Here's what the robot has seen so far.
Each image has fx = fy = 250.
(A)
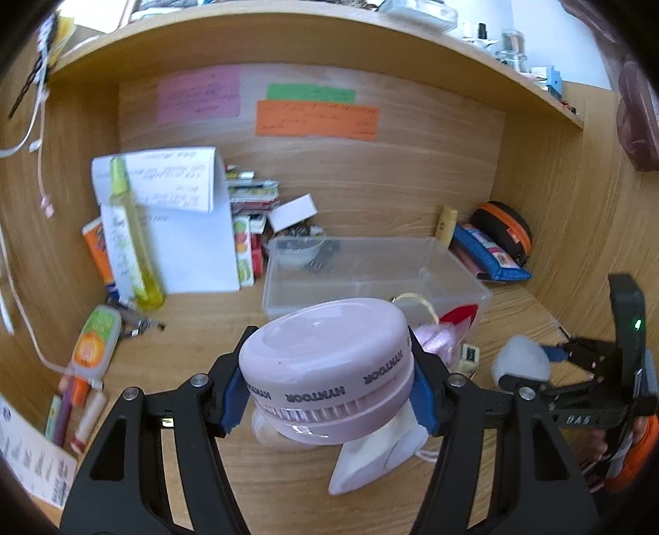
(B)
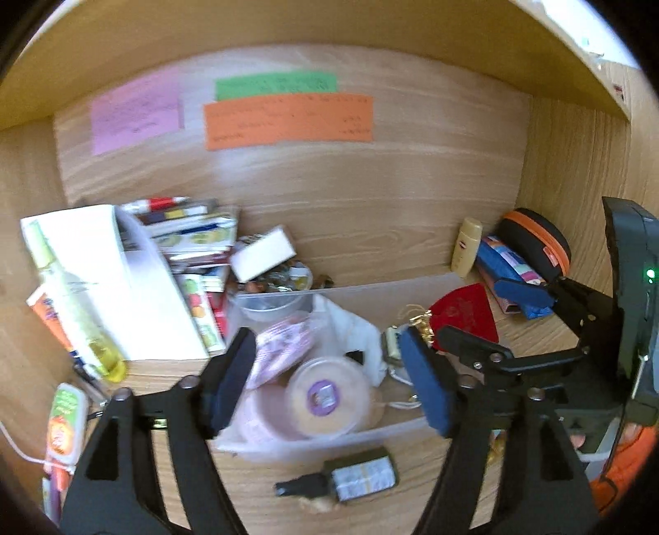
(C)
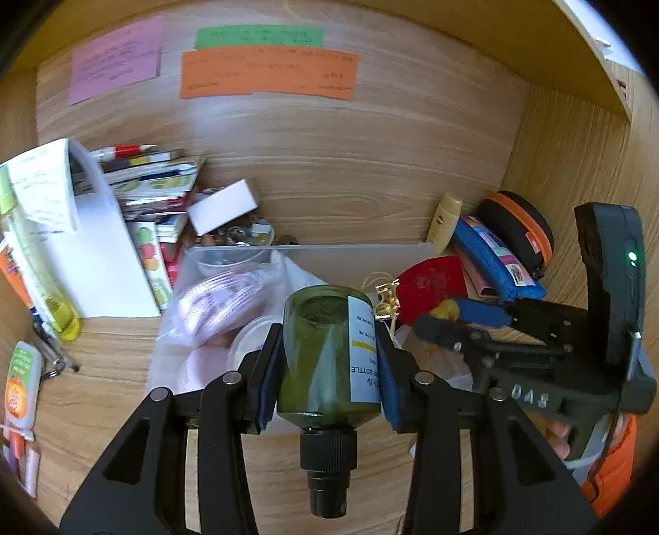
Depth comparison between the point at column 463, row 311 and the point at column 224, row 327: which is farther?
the point at column 463, row 311
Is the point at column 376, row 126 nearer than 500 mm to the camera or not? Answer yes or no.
yes
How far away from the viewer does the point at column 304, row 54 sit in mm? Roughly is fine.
209 mm
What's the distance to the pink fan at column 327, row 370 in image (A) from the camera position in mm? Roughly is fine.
66 mm
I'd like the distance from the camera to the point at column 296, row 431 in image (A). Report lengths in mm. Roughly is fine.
71 mm
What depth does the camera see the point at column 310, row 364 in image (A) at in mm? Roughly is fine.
67 mm
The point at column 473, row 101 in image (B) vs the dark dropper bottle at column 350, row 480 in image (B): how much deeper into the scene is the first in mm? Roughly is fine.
144 mm
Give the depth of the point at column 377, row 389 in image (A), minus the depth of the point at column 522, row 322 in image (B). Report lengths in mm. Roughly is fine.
-229 mm
